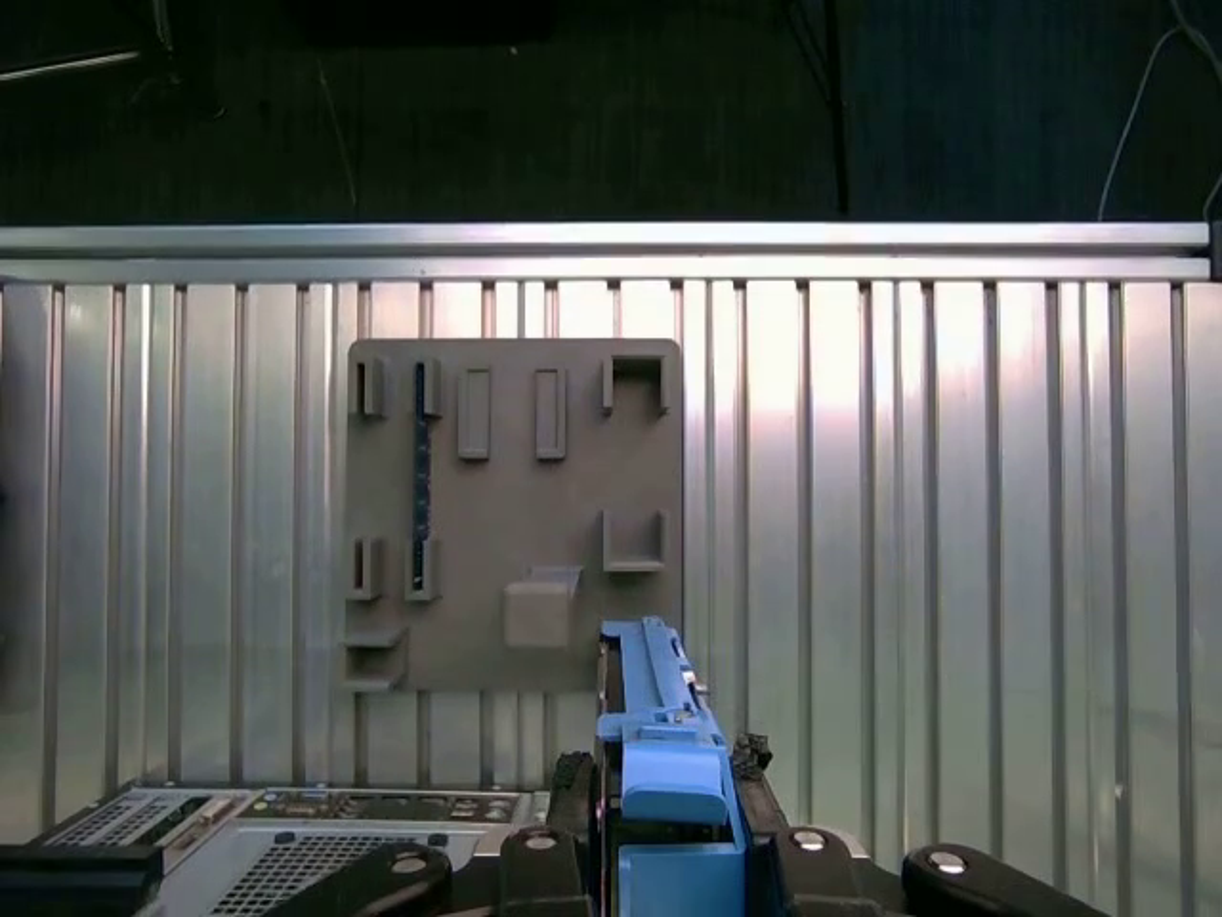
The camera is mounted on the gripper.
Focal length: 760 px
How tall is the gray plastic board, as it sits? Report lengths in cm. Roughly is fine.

Its top is 14 cm up.

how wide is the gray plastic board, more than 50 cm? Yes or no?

no

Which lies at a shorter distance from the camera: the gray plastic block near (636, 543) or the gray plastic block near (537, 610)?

Should be the gray plastic block near (537, 610).

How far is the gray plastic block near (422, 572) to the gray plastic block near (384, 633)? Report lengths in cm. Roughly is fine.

Roughly 4 cm in a straight line.

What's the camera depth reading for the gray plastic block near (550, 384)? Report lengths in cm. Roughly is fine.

Maybe 46 cm.

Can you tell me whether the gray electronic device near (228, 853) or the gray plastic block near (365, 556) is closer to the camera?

Pretty sure it's the gray electronic device.

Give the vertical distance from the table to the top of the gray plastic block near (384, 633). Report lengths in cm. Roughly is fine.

It reaches 4 cm.

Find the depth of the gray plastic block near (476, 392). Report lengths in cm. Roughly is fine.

The depth is 46 cm.

